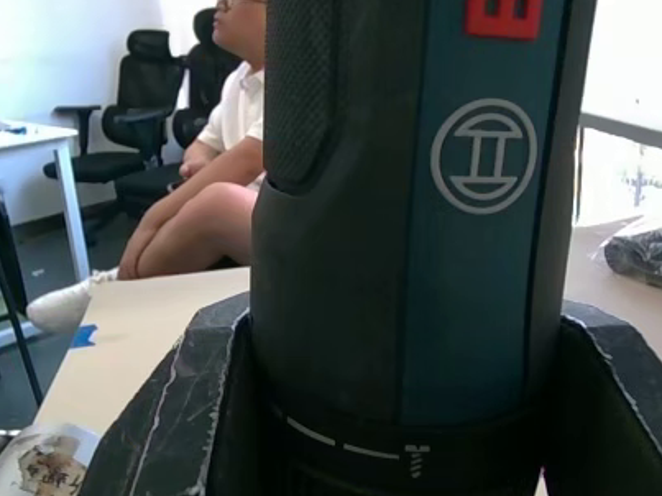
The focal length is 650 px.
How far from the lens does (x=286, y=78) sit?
6.6 cm

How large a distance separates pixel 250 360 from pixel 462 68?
41mm

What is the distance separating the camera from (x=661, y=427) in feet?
0.200

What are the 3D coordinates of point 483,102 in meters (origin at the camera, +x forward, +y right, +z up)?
(0.061, 0.014, 0.014)

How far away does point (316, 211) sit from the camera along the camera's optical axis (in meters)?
0.066

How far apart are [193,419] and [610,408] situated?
4.2cm

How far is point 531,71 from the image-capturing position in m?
0.061

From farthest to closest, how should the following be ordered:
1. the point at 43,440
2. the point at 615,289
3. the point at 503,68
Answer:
the point at 615,289 > the point at 43,440 > the point at 503,68

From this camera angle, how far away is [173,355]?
0.240 ft

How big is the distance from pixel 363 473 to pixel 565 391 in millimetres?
26

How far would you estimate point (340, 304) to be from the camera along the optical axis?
0.067m

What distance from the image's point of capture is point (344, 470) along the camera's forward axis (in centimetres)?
7.3

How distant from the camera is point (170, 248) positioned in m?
0.953

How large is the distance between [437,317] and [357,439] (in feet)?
0.055

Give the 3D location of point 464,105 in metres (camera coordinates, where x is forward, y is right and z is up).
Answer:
(0.060, 0.013, 0.013)

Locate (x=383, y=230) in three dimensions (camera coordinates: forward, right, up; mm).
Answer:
(63, 5, 2)

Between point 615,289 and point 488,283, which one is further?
point 615,289

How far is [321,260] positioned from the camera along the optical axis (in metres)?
0.066

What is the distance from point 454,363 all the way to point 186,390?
28 mm

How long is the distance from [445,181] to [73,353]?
550 millimetres

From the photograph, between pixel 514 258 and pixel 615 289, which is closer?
pixel 514 258

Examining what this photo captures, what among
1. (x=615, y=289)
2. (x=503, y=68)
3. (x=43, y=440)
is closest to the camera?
(x=503, y=68)
